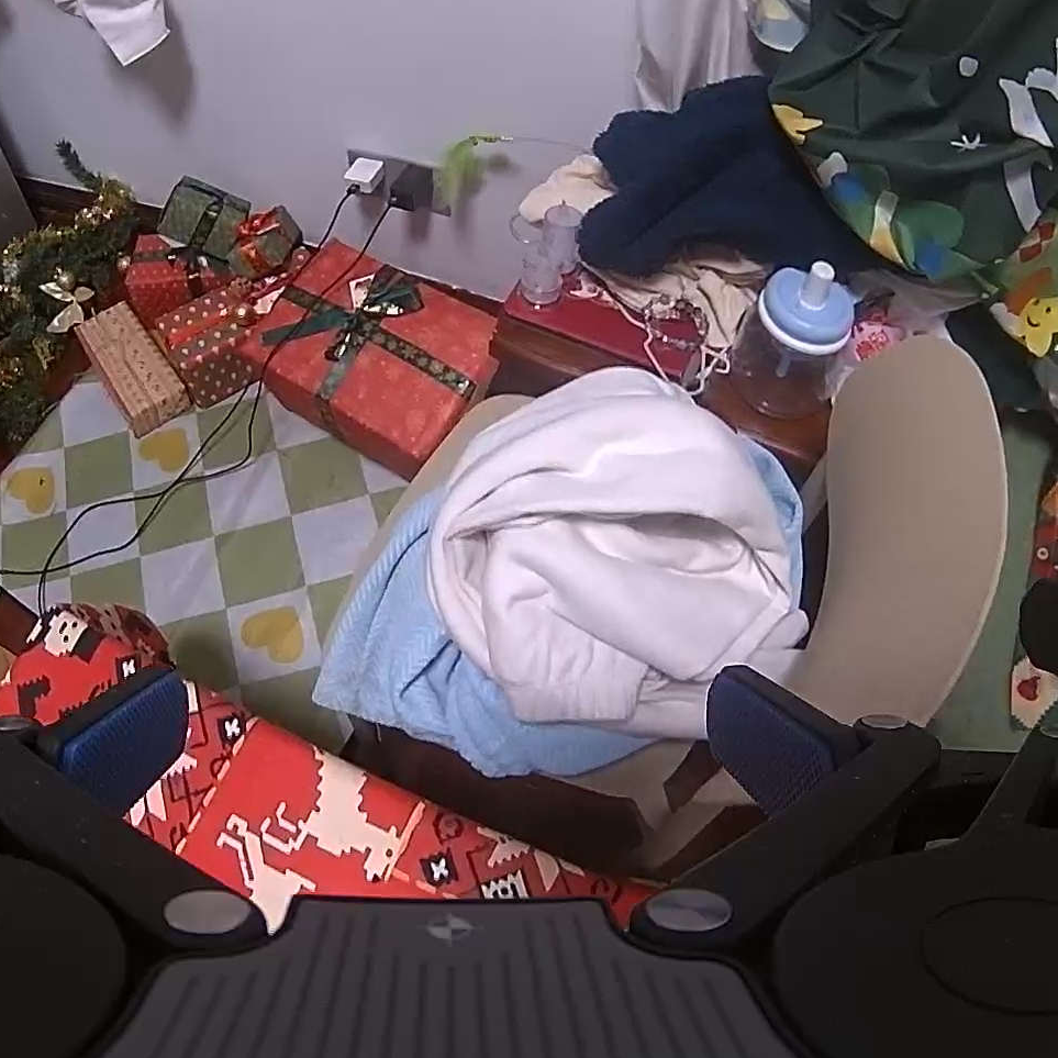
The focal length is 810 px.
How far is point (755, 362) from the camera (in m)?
0.747
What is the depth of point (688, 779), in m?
0.610
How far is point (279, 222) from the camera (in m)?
1.370
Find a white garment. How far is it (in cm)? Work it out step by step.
Location: (607, 547)
Edges: (470, 657), (763, 483)
Size in the image = √((763 - 470)² + (657 - 483)²) = 341 px
Physical size ≈ 25.9 cm
Distance from the camera = focal length × physical size / size in the image = 810 × 25.9 / 341 = 61.5 cm
